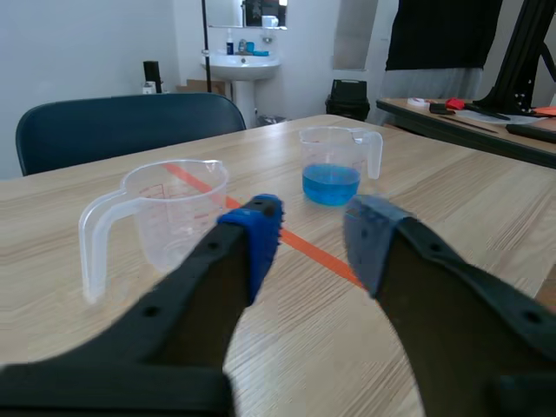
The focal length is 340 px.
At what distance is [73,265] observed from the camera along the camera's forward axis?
12.89 inches

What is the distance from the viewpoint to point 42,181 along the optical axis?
49.2cm

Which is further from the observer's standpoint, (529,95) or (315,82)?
(315,82)

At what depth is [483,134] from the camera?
756 mm

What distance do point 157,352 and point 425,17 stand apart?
65.38 inches

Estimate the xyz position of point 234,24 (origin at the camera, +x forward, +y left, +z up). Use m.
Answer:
(2.473, 0.341, 1.386)

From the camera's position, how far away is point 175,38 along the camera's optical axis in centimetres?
261.6

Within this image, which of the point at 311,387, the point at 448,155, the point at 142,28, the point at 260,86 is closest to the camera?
the point at 311,387

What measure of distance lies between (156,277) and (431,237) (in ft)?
0.89

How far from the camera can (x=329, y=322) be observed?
27.7 centimetres

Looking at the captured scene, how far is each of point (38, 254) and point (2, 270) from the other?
0.03m

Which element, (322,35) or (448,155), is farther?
(322,35)

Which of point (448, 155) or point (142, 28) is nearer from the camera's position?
point (448, 155)

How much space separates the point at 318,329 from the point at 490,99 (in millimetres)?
1123

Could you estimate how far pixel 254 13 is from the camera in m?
2.41

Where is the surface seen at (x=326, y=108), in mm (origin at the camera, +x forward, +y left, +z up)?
(2518, -334, 787)

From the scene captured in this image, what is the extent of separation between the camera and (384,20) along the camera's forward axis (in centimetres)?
224.3

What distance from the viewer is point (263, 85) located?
2618 millimetres

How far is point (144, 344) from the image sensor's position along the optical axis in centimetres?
6.8

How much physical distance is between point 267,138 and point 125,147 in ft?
0.94

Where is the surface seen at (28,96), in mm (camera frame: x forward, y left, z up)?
(1541, 1152, 538)

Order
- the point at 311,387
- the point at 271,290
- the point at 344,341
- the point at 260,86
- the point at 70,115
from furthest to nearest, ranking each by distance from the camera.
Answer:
the point at 260,86 > the point at 70,115 > the point at 271,290 > the point at 344,341 > the point at 311,387

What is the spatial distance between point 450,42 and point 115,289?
1.50m
